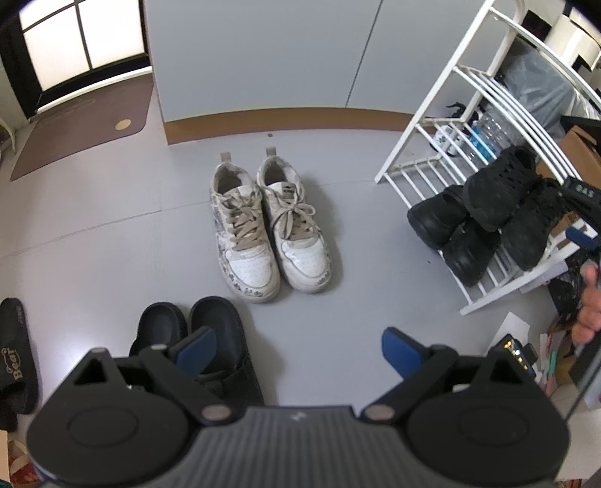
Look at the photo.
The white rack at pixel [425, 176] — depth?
0.708 metres.
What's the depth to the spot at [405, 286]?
0.594 metres.
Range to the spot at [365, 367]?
0.507 metres.
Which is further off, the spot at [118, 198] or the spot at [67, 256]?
The spot at [118, 198].
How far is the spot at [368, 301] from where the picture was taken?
0.566 metres.
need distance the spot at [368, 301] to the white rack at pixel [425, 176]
0.418 metres.
